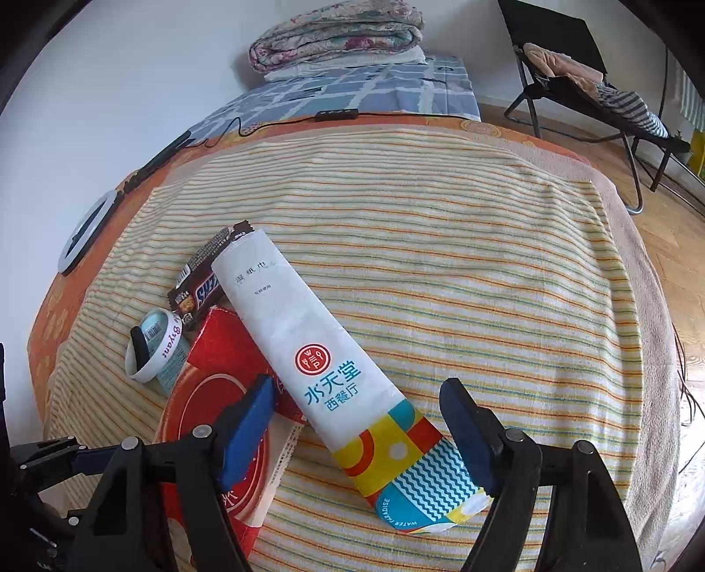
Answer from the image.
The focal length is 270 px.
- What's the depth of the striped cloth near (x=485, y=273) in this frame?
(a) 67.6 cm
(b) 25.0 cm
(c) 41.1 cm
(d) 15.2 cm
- (d) 15.2 cm
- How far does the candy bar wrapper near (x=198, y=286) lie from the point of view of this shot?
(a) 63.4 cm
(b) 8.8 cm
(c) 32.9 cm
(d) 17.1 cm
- (d) 17.1 cm
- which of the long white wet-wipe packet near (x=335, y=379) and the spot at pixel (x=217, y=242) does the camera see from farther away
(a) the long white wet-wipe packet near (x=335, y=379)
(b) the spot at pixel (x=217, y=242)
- (b) the spot at pixel (x=217, y=242)
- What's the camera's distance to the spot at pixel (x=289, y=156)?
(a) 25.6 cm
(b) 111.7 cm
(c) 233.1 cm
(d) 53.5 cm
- (a) 25.6 cm
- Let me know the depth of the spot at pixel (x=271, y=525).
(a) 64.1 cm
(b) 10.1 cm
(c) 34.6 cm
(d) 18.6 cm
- (b) 10.1 cm
